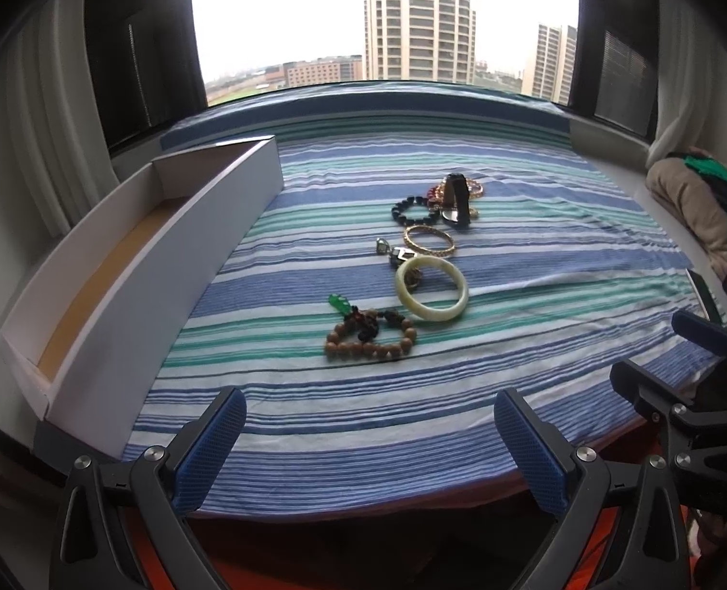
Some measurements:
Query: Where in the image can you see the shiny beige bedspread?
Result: I don't see any shiny beige bedspread in this image.
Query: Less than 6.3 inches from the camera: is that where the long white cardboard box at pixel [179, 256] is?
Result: No
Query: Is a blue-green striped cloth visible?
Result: Yes
